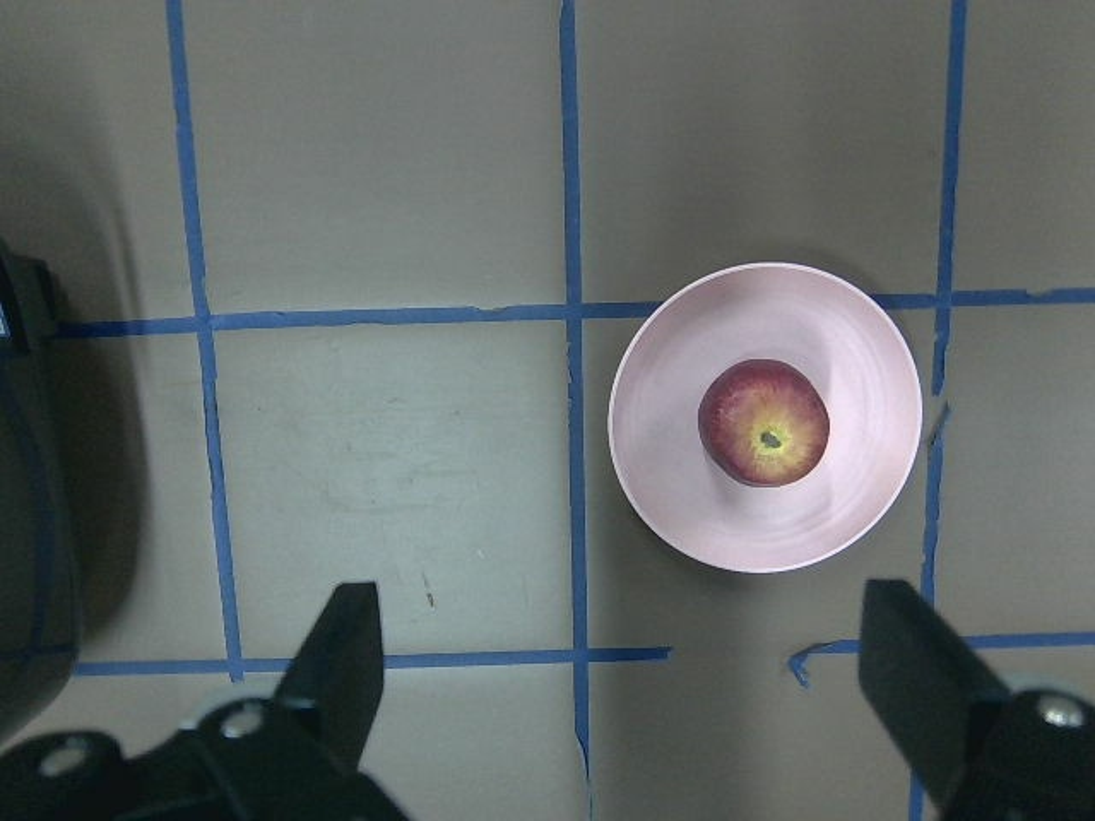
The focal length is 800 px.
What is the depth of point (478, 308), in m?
0.51
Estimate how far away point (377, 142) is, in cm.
49.4
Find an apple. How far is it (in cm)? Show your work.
Pixel: (762, 411)
Edge pixels: (717, 377), (810, 470)
Size in the image = sqrt((810 - 717)**2 + (470 - 377)**2) = 132 px
Physical size ~ 7.5 cm
Distance = focal length * physical size / size in the image = 800 * 7.5 / 132 = 45.5 cm
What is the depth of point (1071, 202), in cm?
50.5
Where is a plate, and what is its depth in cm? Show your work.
Pixel: (796, 315)
Edge pixels: (609, 418), (921, 418)
Size in the image = 921 - 609 = 312 px
Physical size ~ 19.5 cm
Distance = focal length * physical size / size in the image = 800 * 19.5 / 312 = 50.0 cm
